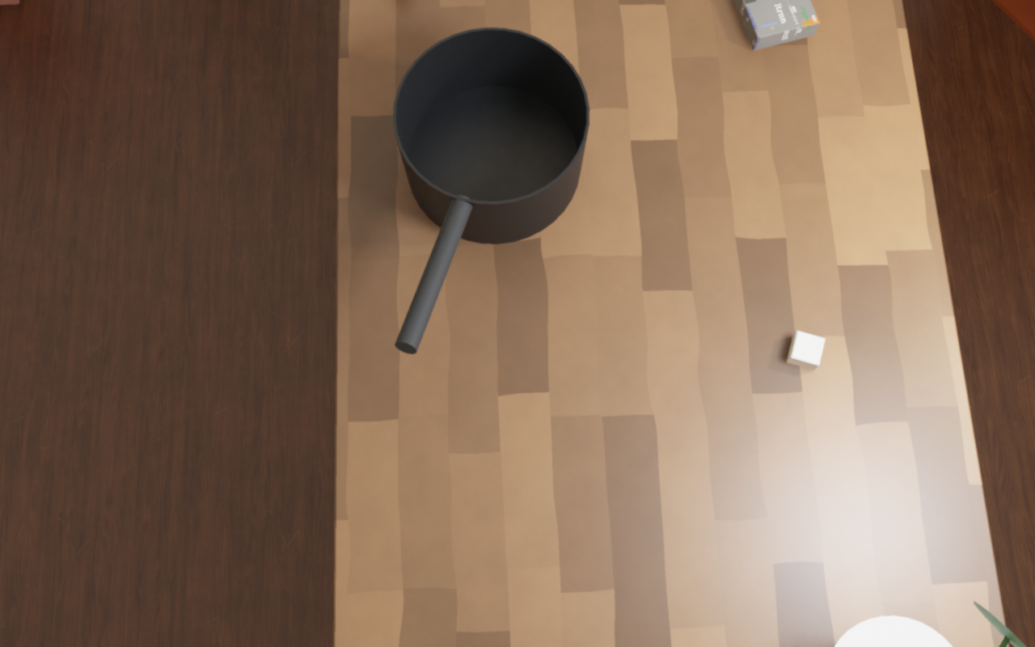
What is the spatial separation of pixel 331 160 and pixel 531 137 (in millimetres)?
1081

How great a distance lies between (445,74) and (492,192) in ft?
0.454

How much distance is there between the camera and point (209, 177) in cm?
224.1

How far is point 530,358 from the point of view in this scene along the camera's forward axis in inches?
46.36

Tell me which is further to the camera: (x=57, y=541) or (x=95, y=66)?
(x=95, y=66)

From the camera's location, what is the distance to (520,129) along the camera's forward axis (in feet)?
4.112

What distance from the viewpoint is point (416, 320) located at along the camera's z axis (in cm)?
104.3

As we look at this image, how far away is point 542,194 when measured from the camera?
111.9 centimetres

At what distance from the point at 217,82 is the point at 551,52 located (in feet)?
4.370

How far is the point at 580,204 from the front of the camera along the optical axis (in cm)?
123.0

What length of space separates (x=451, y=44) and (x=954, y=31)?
1.557 meters

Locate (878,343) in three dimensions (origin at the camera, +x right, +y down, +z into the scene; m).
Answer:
(0.381, 0.021, 1.182)

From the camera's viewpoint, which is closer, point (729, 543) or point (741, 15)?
point (729, 543)

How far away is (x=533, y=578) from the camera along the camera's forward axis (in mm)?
1110

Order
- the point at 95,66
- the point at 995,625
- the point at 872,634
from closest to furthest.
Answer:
the point at 995,625 < the point at 872,634 < the point at 95,66

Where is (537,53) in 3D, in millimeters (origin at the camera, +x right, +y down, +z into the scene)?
(21, -285, 1184)

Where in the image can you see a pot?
(487, 145)

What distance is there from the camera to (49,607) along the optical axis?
199.0 cm
